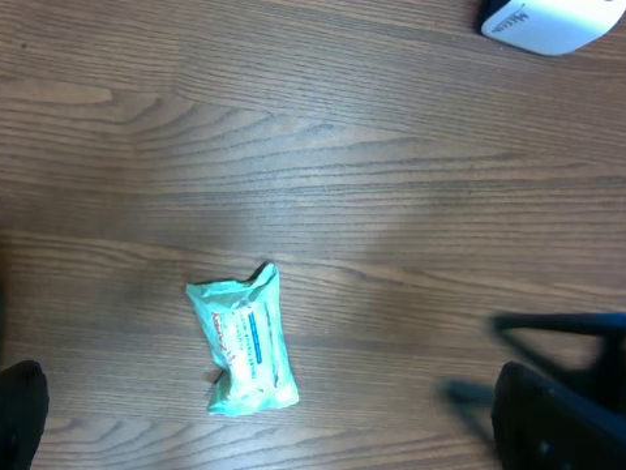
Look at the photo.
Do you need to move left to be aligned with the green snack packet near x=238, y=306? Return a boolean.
True
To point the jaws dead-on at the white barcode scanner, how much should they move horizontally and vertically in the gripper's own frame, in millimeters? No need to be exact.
right by 232, up by 75
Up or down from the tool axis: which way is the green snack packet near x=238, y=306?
down
